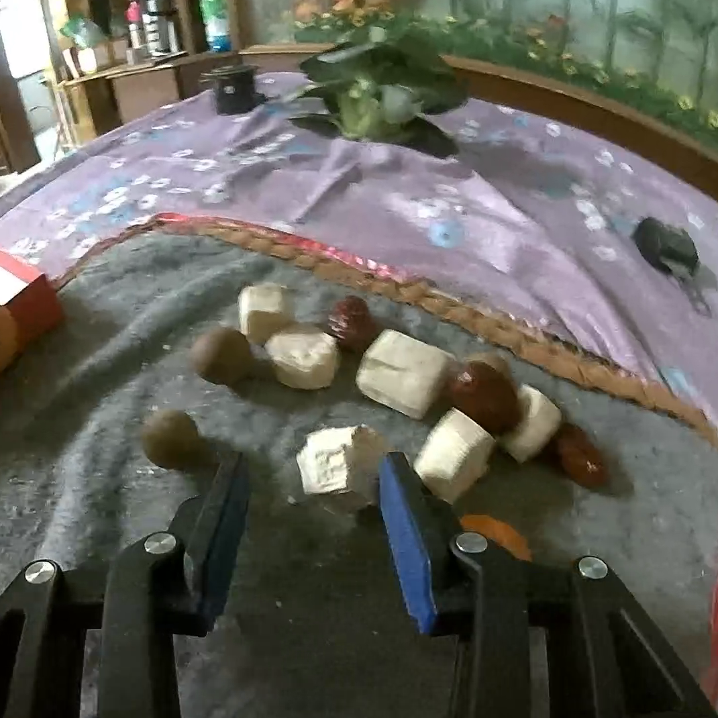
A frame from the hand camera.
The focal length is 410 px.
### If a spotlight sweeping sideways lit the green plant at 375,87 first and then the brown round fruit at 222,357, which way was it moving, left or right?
left

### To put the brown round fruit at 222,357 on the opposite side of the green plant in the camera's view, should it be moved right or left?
right

